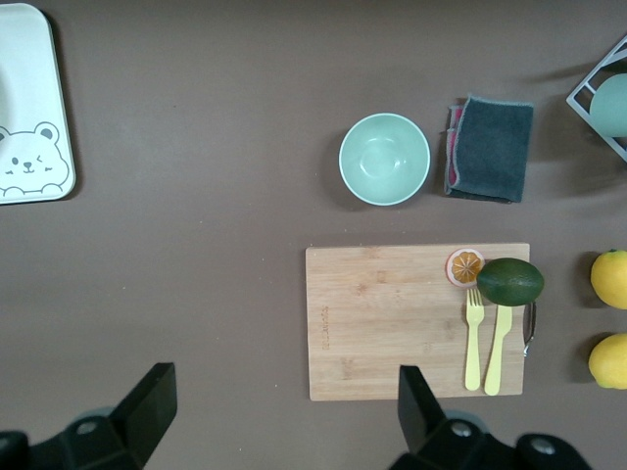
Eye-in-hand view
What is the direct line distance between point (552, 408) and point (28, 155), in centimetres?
approx. 88.3cm
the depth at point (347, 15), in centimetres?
approx. 52.5cm
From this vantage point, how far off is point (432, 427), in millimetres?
approx. 112mm
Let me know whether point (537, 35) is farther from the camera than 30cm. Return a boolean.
true
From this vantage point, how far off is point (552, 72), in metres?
approx. 0.533m
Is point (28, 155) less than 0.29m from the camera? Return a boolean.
false
